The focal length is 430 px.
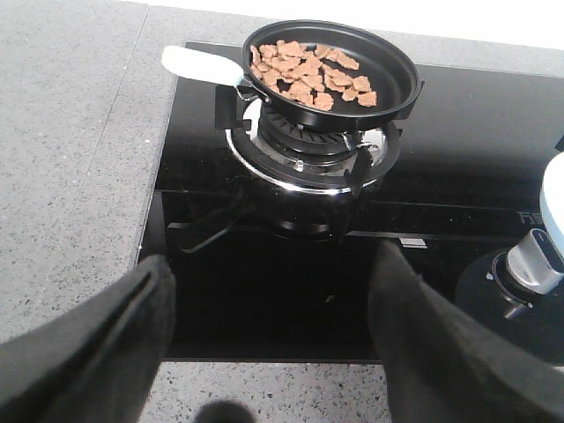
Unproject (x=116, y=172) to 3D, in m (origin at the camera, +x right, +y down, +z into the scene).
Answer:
(-0.150, -0.018, 0.393)

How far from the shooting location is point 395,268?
106 mm

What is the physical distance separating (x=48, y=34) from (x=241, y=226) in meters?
0.377

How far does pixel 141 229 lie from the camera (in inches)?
13.89

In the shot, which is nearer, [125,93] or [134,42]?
[125,93]

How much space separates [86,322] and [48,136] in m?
0.393

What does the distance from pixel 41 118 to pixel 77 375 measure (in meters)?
0.427

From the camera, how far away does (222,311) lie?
1.014 feet

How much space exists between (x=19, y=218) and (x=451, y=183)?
389mm

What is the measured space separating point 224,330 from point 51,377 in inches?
9.72

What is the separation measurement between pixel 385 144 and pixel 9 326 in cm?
36.0

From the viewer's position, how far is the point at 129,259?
33.2cm

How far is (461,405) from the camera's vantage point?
0.242 feet

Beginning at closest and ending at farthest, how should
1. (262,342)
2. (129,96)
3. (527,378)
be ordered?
(527,378)
(262,342)
(129,96)

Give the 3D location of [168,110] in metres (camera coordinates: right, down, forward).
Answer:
(-0.122, -0.087, 0.464)

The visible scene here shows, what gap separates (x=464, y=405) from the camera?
2.87 inches

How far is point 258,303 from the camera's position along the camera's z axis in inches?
12.46

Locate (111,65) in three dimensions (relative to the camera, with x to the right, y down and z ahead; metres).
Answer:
(-0.200, -0.147, 0.507)

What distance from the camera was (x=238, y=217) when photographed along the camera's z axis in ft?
1.212

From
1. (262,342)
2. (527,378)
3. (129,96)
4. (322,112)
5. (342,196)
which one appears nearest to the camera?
(527,378)

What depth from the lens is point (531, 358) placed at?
0.072 meters

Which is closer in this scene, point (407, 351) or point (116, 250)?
point (407, 351)

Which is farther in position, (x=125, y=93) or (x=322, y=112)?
(x=125, y=93)
